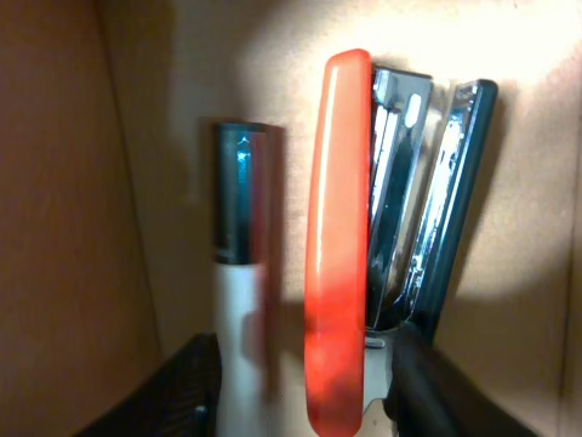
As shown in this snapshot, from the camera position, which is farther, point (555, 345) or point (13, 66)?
point (555, 345)

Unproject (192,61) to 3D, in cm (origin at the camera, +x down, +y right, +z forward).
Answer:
(-4.5, -2.8, 11.2)

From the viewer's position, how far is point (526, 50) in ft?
0.332

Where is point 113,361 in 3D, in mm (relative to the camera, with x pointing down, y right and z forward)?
(40, -50, 112)

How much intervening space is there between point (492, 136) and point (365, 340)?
0.218ft

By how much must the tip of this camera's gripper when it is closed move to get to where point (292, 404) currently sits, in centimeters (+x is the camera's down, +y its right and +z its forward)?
(2.9, -0.2, 3.9)

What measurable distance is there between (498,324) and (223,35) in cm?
11.8

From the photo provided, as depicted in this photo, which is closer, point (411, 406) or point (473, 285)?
point (411, 406)

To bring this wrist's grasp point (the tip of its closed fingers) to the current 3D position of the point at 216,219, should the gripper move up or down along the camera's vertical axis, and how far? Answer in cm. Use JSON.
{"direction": "up", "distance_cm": 3.4}

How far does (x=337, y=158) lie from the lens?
0.302 feet

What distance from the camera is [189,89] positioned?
11.4 cm

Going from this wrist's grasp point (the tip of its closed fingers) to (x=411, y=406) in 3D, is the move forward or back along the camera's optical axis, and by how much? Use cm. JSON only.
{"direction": "back", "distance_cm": 1.7}

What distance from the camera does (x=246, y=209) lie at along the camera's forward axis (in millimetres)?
103

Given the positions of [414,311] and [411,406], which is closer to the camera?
[411,406]

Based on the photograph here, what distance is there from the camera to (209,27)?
10.9 centimetres

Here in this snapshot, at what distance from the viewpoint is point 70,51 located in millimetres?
100

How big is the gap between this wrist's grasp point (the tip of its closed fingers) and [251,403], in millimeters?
33

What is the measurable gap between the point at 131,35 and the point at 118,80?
13 millimetres

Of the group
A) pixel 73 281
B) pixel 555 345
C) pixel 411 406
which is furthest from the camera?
pixel 555 345

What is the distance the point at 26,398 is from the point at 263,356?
0.058 metres

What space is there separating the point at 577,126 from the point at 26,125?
0.137 meters

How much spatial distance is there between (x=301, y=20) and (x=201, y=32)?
0.092ft

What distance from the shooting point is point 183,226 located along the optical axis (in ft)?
0.405

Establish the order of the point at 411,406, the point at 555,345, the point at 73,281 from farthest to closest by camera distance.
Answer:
the point at 555,345 → the point at 73,281 → the point at 411,406

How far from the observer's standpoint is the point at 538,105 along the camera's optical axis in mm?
104

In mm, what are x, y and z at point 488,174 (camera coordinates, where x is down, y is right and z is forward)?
(-13, 56, 110)

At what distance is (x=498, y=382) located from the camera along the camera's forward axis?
124mm
